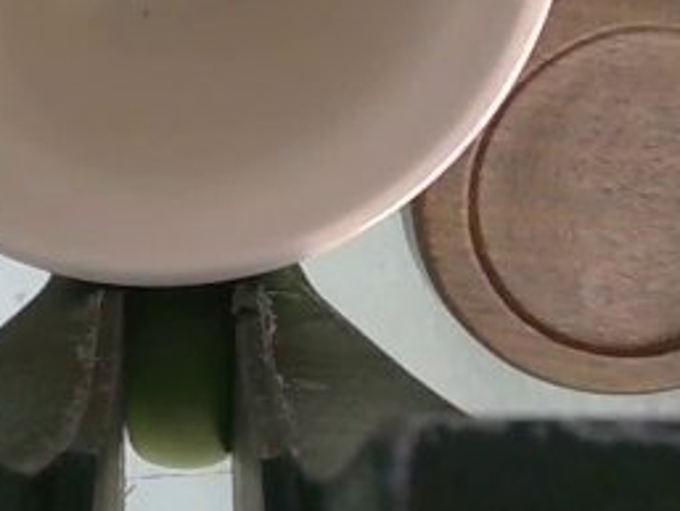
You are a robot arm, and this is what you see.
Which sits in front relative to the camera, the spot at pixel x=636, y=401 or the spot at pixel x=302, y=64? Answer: spot at pixel x=302, y=64
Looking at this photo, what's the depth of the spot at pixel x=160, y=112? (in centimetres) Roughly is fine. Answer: 12
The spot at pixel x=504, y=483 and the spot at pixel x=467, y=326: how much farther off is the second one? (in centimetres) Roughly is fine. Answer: 20
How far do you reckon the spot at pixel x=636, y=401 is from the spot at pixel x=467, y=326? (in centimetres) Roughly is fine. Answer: 4
